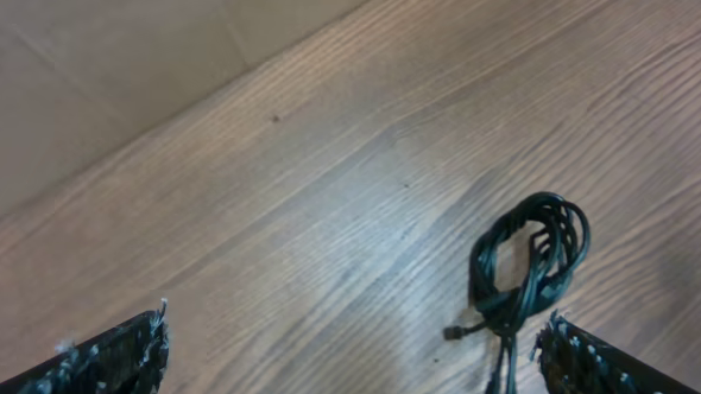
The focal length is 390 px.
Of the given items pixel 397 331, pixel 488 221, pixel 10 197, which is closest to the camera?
pixel 397 331

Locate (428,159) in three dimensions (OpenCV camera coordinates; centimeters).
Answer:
(8.0, -3.9, 39.8)

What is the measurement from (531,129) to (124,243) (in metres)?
0.436

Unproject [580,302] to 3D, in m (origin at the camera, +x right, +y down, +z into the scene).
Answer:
(0.209, 0.096, 0.343)

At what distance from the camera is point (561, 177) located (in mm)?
380

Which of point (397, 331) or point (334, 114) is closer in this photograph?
point (397, 331)

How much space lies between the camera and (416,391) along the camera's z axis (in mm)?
332

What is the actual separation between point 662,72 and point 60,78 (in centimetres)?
59.4

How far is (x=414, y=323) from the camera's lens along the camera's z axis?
34.9cm

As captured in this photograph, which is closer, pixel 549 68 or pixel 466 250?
pixel 466 250

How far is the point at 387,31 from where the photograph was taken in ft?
1.480

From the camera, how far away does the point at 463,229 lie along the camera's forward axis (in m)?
0.372

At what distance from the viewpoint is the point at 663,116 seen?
1.283 ft

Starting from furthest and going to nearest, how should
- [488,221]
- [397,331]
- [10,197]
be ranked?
1. [10,197]
2. [488,221]
3. [397,331]

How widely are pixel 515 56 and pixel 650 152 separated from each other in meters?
0.171

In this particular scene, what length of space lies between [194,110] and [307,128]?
5.20 inches

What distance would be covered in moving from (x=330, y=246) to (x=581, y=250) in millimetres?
214

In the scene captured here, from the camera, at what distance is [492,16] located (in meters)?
0.447

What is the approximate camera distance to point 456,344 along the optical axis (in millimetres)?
341

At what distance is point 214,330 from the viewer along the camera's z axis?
362mm

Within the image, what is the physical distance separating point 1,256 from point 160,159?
18.6cm

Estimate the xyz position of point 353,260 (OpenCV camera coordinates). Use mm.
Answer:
(3, 61, 372)

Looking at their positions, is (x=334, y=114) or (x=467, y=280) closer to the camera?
(x=467, y=280)
